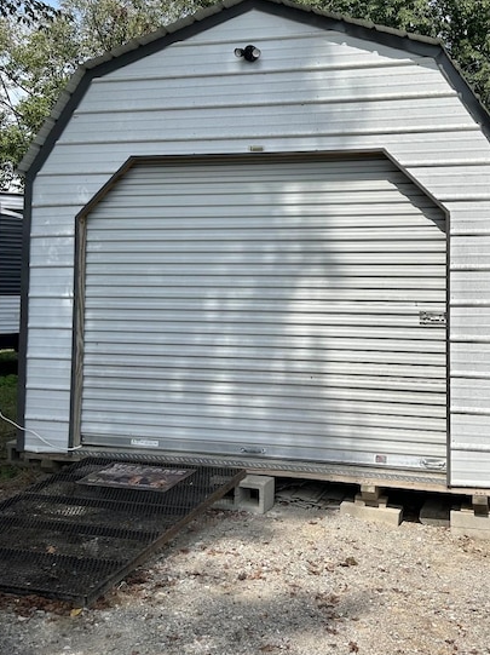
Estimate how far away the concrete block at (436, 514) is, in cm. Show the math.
Edge pixels: (419, 512), (449, 512)
True size ≈ 24.4 cm
Size in the image = 449 − 419 = 30 px
Focal length ≈ 680 px
Depth = focal length × true size / size in the image = 680 × 24.4 / 30 = 553.1 cm
